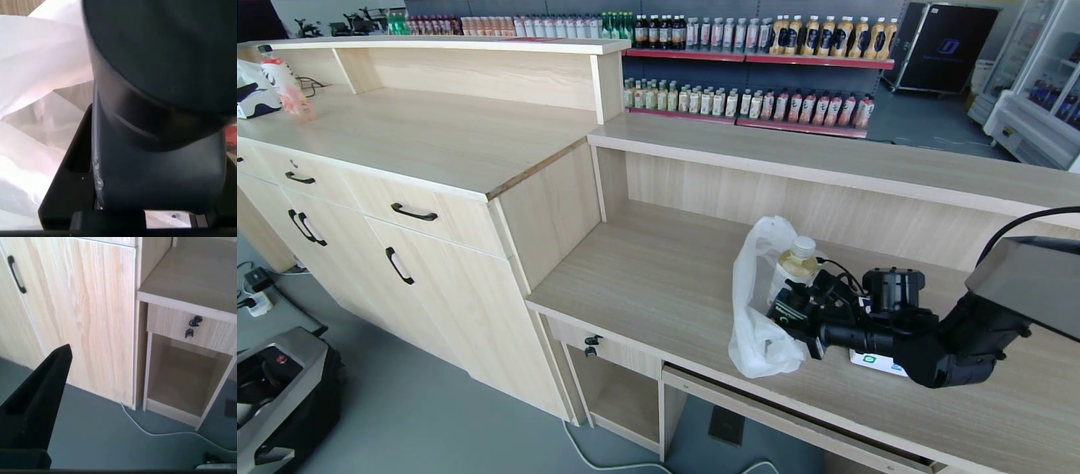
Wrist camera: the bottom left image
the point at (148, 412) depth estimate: 1102 mm
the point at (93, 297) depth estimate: 673 mm
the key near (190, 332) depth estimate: 590 mm
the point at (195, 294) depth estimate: 578 mm
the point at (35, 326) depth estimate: 910 mm
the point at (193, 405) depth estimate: 986 mm
